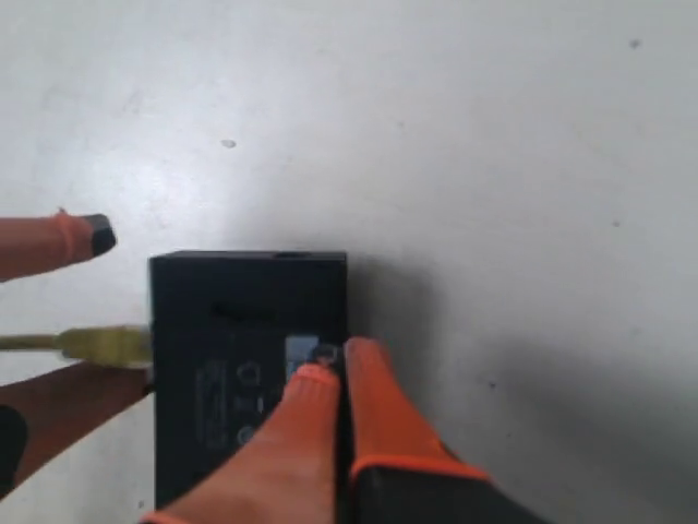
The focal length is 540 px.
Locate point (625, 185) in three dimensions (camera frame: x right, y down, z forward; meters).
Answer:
(0.068, -0.013, 0.134)

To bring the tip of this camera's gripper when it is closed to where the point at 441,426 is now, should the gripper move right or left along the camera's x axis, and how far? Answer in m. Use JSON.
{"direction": "right", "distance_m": 0.027}

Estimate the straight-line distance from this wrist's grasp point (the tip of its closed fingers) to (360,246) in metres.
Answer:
0.05

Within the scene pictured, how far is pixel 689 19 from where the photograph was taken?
0.419ft

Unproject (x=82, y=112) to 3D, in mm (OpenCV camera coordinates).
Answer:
(-107, -51, 219)

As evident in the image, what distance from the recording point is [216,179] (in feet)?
0.62

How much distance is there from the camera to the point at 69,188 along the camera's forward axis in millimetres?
223

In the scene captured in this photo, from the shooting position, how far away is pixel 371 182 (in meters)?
0.16

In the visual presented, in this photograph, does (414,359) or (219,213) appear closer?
(414,359)

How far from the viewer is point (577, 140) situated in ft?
0.45

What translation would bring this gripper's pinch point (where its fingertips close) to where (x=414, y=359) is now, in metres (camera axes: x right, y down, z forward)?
(0.020, 0.003, 0.037)

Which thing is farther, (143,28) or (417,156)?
(143,28)

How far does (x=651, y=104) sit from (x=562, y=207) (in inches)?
1.24

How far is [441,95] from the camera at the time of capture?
154mm

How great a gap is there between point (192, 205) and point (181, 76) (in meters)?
0.05

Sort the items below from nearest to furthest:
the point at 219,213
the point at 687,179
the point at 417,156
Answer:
the point at 687,179 < the point at 417,156 < the point at 219,213

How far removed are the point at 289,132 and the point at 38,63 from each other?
131 millimetres

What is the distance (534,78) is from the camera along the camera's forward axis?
14.3cm

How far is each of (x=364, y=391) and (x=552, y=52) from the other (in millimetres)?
102

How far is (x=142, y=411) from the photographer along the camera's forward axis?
205mm

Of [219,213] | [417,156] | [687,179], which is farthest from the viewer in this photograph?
[219,213]

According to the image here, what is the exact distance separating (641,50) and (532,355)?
8.1cm

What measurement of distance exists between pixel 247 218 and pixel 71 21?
0.12 meters

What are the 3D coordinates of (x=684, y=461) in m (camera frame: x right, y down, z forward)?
(0.080, 0.053, 0.128)

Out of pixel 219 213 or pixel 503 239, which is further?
pixel 219 213

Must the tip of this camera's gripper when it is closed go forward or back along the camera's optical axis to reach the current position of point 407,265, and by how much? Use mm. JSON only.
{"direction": "forward", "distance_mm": 38}

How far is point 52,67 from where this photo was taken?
227 millimetres
